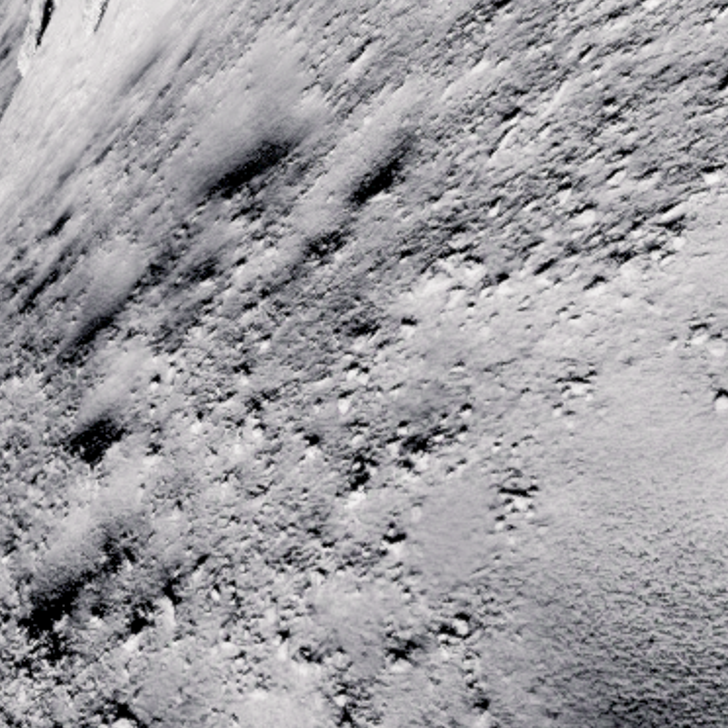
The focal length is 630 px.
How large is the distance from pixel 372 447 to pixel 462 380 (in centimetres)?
41

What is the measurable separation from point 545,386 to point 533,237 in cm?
59

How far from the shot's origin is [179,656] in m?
2.39

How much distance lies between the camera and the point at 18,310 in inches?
260

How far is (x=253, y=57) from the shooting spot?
4908 millimetres

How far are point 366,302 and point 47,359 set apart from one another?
3.47 metres

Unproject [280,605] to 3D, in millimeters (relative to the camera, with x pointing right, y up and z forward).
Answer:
(-304, -888, 2186)

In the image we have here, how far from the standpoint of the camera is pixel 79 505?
3.54 metres

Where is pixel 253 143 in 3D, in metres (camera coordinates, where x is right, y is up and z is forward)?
(-0.72, 1.39, 4.24)

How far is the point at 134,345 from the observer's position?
4.06 metres

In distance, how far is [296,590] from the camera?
2.17m

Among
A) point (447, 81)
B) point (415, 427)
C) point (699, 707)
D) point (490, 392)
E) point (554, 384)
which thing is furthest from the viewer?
point (447, 81)

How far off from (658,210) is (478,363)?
0.69 meters

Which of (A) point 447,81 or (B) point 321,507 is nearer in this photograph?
(B) point 321,507

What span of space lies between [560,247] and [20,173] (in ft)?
36.8

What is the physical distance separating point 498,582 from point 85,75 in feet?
33.3

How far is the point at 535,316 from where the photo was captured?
208 centimetres

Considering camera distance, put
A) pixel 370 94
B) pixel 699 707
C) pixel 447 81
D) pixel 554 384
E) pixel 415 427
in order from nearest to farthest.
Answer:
pixel 699 707 < pixel 554 384 < pixel 415 427 < pixel 447 81 < pixel 370 94

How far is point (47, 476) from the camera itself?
400 cm

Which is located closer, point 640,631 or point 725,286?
point 640,631

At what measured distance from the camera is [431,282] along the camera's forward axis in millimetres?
2489

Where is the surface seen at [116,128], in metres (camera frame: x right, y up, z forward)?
(-2.68, 2.49, 7.05)

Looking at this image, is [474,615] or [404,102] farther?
[404,102]
